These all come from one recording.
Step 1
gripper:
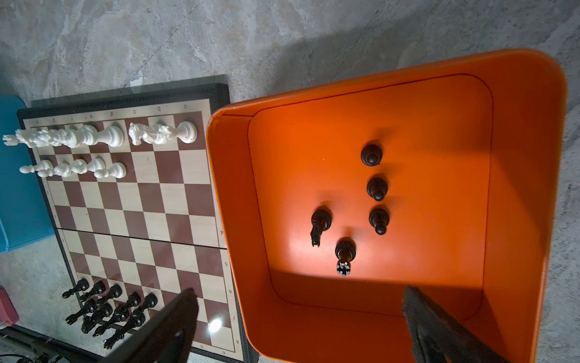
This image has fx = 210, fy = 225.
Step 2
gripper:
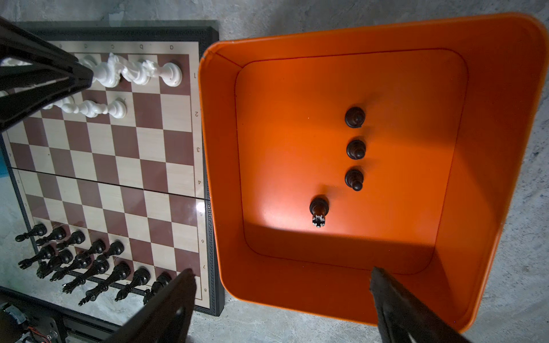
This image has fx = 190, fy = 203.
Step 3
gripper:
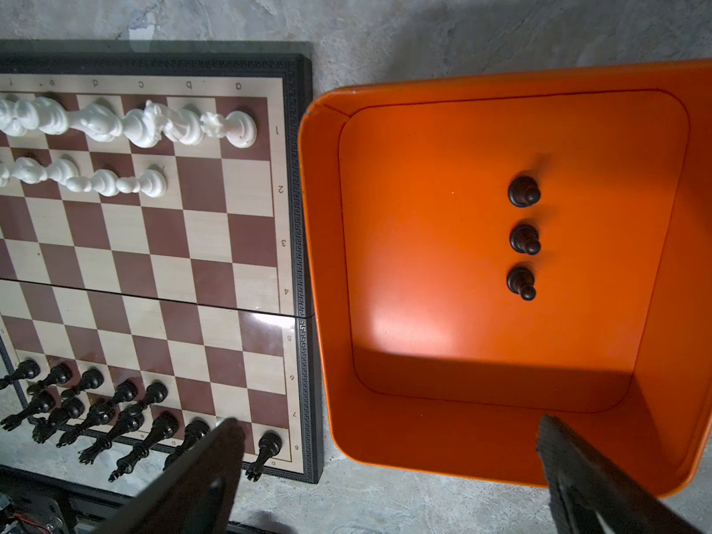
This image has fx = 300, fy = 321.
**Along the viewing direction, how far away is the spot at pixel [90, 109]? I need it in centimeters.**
approx. 19.3 centimetres

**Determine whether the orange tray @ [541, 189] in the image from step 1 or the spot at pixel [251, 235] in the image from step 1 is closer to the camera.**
the orange tray @ [541, 189] in the image from step 1

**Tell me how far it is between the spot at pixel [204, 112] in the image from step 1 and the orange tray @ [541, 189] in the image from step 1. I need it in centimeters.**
approx. 22.4 centimetres

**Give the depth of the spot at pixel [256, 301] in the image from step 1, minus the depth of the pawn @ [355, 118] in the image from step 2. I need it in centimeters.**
3.7 centimetres

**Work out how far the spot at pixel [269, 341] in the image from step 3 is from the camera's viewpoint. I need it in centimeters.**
approx. 22.1 centimetres

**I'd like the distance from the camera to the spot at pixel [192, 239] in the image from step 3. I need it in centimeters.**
approx. 21.2 centimetres

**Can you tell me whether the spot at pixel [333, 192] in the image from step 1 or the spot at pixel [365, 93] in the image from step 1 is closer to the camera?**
the spot at pixel [365, 93] in the image from step 1

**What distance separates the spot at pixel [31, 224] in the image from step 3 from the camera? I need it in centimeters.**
approx. 24.4 centimetres

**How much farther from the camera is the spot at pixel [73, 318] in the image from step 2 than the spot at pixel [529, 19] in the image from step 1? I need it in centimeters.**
20.9 centimetres

